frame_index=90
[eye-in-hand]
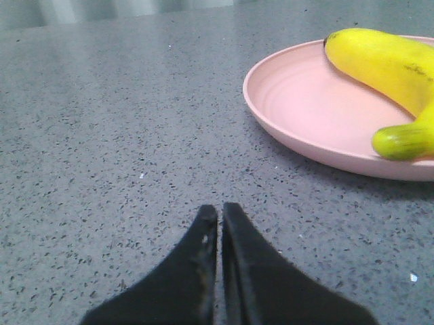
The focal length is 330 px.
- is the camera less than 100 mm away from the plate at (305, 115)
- nope
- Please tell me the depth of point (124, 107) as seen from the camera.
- 308 mm
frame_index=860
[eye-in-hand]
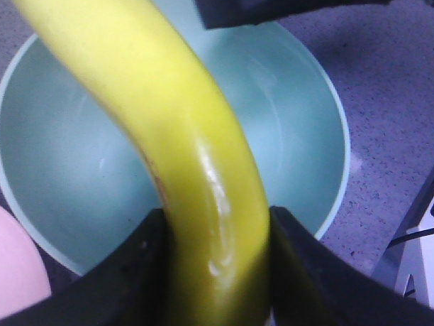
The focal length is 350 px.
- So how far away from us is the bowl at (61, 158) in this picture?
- 216 mm
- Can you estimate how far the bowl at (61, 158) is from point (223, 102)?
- 150 mm
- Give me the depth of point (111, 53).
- 94 mm
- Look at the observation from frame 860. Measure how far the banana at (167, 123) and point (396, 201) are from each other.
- 298 mm
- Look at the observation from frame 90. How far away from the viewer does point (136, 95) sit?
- 331 mm
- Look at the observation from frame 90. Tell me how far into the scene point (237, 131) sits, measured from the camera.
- 259 mm
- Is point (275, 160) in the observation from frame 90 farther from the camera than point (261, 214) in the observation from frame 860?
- yep
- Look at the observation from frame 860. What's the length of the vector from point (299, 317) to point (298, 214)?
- 168 mm
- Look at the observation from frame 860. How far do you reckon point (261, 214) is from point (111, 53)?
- 61 mm
